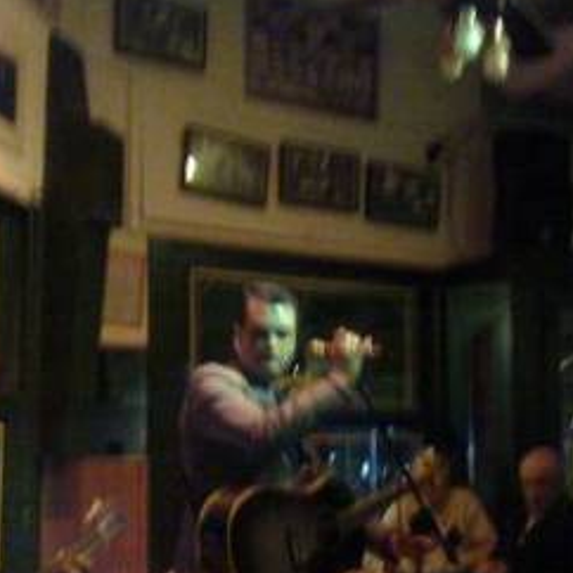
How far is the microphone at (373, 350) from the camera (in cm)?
197.7
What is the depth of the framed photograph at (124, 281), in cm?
258.8
